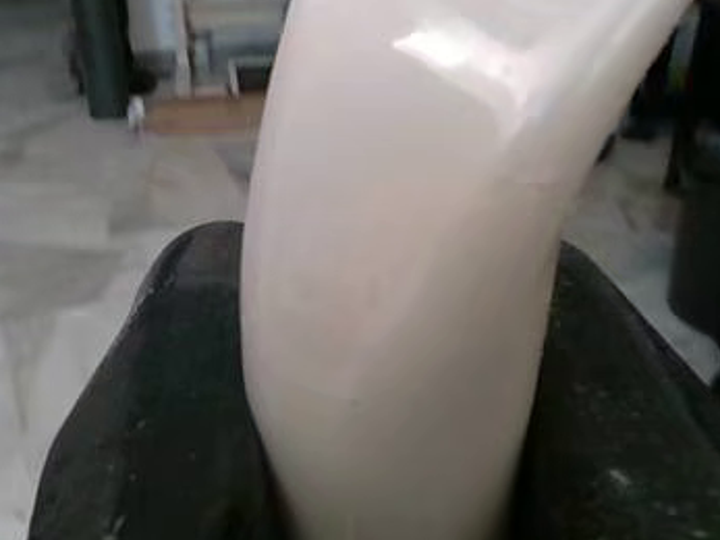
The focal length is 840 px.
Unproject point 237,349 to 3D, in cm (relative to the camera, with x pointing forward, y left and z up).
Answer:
(6.5, 1.0, -0.6)

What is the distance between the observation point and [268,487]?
0.060m

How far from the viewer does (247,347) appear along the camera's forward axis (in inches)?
2.34

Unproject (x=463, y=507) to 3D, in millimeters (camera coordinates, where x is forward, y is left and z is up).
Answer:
(62, -7, -17)

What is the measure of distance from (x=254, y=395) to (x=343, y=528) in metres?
0.011

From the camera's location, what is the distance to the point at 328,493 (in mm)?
59

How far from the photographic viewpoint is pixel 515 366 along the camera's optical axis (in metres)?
0.058

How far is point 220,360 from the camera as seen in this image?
65 millimetres

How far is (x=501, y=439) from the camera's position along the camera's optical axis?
0.060 metres

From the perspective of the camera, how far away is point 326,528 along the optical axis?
0.200 ft

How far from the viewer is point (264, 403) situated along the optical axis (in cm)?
5.9

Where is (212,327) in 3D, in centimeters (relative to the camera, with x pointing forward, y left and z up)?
(6.7, 1.2, -0.5)

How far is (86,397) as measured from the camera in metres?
0.065
